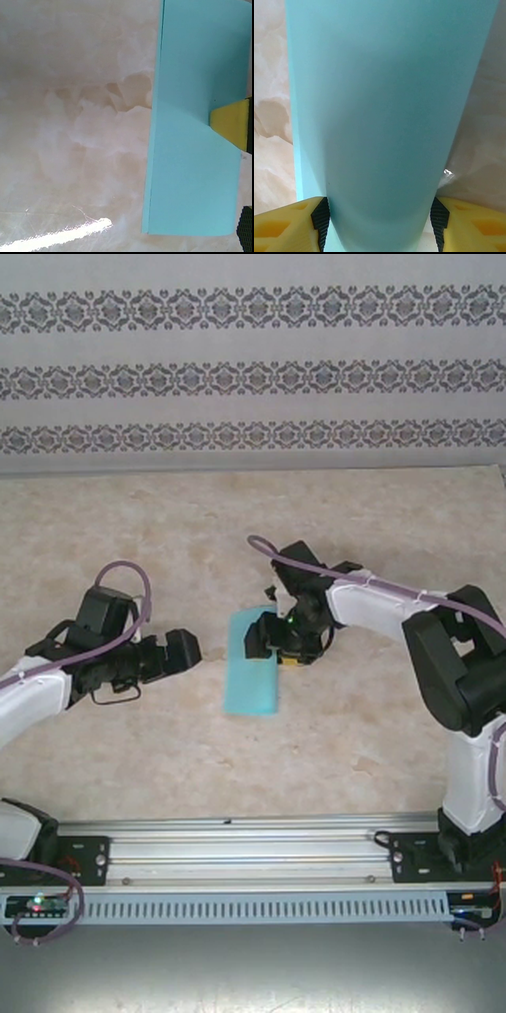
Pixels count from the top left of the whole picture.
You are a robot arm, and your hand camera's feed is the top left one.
Counting only the direction the gripper points, the sheet at [197, 128] is ahead of the jaw tips by 11.9 centimeters.
The off-center distance of the sheet at [197, 128] from the gripper centerline is 6.9 centimeters right.
